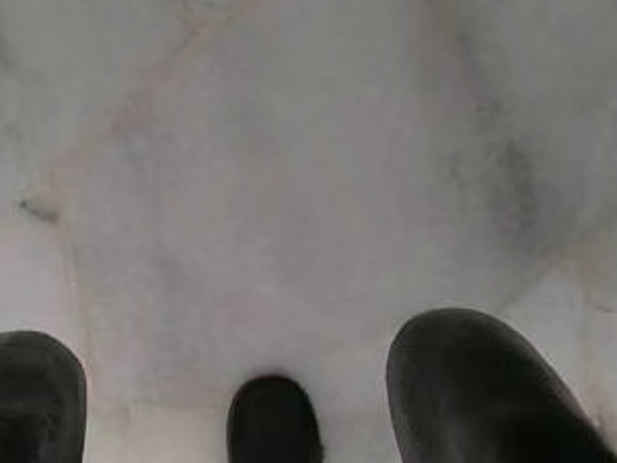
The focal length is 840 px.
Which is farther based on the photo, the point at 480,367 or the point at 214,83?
the point at 214,83

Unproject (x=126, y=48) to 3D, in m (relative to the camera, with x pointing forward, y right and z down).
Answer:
(0.649, -0.140, -0.140)

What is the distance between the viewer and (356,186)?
0.659 metres

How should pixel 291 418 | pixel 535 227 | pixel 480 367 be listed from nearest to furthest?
pixel 480 367
pixel 291 418
pixel 535 227

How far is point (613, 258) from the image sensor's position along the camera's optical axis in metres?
0.678

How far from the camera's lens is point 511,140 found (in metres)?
0.676

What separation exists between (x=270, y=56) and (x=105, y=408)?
0.977 feet

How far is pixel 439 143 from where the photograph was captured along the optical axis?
66.9 cm

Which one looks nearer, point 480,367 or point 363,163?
point 480,367

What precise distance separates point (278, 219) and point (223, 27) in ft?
0.498

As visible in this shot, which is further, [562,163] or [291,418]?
[562,163]

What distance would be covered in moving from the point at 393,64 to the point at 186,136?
0.167 metres

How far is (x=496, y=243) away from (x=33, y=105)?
0.370 meters

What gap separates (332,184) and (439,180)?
81 mm

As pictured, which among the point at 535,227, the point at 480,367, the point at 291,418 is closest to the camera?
the point at 480,367

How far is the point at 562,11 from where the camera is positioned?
0.688 meters

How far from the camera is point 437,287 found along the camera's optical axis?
660 mm

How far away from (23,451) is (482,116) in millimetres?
634

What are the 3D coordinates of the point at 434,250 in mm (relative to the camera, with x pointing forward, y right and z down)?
(662, 94, 16)

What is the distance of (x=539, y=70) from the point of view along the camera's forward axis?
0.682m

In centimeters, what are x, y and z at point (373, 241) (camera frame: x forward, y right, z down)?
(65.7, 4.8, 0.9)

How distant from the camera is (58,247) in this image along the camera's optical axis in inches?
24.84

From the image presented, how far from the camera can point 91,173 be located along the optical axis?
25.13 inches
